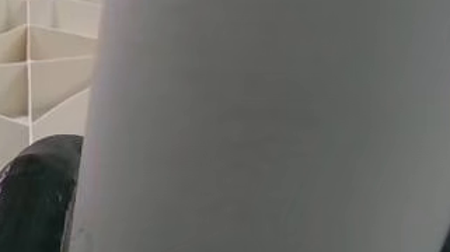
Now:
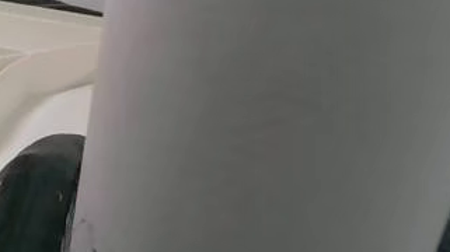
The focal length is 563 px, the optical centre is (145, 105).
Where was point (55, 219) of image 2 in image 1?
on the gripper
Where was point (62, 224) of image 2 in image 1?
on the gripper
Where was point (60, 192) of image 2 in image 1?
on the gripper
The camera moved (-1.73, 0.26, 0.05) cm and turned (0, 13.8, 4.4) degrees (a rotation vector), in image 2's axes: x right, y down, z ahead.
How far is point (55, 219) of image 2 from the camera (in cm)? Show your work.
Same point in image 1: it moves with the camera, so can't triangulate
Estimated depth ~ 6.5 cm
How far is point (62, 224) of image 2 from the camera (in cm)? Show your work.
Same point in image 1: it moves with the camera, so can't triangulate
Estimated depth ~ 6.5 cm
